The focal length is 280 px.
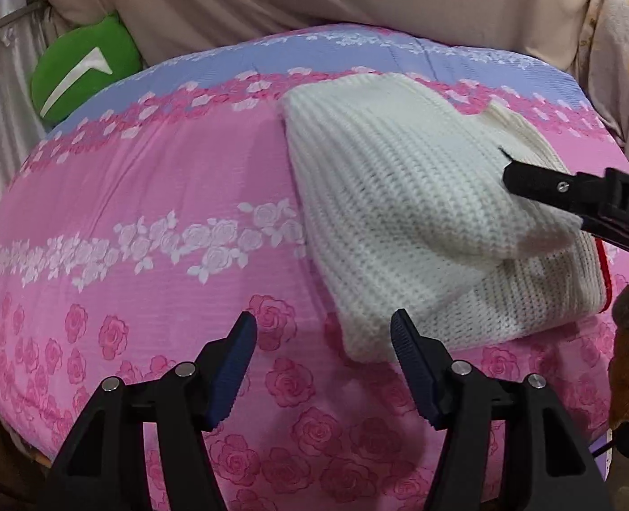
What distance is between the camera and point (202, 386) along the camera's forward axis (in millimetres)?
72

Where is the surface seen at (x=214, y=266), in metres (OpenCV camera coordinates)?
(-0.078, 0.009, 0.202)

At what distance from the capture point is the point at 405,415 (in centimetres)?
14.0

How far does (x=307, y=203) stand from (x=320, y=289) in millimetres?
63

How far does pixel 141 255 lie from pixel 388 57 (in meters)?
0.481

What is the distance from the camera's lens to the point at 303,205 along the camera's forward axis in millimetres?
203

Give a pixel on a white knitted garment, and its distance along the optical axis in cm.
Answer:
[404, 202], 14.4 cm

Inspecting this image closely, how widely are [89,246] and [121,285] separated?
7.8 centimetres

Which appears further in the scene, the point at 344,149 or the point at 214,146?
the point at 214,146

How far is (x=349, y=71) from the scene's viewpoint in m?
0.356

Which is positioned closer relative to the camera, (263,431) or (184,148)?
(263,431)

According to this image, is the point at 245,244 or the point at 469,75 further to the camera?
the point at 469,75

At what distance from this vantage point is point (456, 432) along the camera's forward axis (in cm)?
4.9

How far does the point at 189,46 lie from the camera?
0.489 m

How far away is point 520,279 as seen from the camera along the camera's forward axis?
5.96 inches

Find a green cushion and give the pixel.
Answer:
(82, 72)

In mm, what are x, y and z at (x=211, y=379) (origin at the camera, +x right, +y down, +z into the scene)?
(-31, 38, 74)

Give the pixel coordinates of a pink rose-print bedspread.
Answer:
(143, 202)

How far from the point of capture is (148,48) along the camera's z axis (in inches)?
17.87

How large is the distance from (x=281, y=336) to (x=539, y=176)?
0.184 m
